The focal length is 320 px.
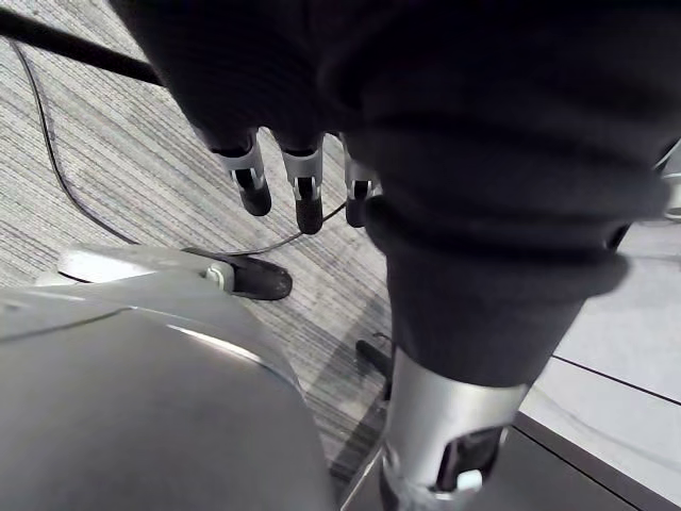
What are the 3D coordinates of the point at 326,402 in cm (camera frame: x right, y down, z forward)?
(-4.9, 27.6, 64.9)

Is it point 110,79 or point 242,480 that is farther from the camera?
point 110,79

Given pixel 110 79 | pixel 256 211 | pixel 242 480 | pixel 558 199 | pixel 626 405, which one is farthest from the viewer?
pixel 626 405

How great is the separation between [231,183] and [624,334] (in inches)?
32.37

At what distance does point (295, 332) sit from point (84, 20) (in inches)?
22.73

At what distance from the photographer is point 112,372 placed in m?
0.088

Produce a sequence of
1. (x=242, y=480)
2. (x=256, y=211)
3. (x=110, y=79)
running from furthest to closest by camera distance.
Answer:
(x=110, y=79) → (x=256, y=211) → (x=242, y=480)

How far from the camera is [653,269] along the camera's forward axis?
2.258ft

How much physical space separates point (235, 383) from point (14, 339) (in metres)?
0.062

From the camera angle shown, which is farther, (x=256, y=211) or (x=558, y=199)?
(x=256, y=211)

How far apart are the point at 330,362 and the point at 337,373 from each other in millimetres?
30

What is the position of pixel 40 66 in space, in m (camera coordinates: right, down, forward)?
(-0.443, -0.286, 0.450)

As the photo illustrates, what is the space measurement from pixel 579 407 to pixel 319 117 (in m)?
0.812

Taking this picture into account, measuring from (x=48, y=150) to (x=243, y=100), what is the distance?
57.2 centimetres

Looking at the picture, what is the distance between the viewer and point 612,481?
0.227 m

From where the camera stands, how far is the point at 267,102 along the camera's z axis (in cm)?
7.8

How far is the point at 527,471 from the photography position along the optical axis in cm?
26.9

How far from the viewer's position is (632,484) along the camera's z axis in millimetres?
217

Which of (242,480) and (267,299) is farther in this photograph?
(267,299)

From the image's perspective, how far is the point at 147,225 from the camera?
515 millimetres

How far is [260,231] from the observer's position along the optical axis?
0.570 meters

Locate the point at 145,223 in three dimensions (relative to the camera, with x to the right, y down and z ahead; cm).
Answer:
(-32.8, -6.9, 51.4)

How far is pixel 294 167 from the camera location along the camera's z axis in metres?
0.150
